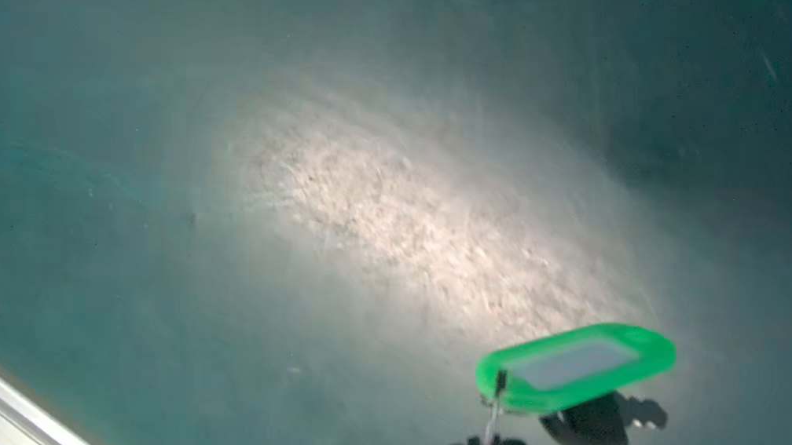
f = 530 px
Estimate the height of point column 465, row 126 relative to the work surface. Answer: 0 mm
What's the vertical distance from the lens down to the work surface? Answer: 170 mm
